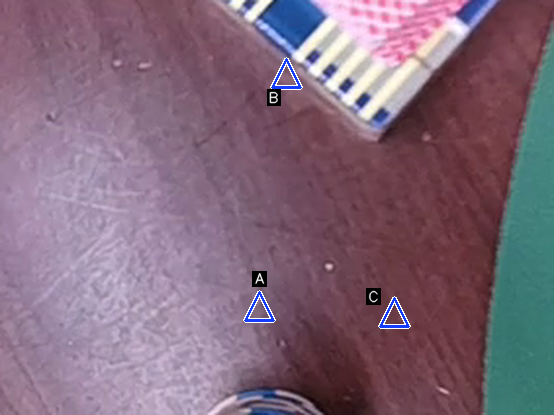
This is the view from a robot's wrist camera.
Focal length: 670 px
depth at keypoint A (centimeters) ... 17.0
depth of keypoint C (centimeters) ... 16.6
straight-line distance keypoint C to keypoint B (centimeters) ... 6.7
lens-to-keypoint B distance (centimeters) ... 17.0
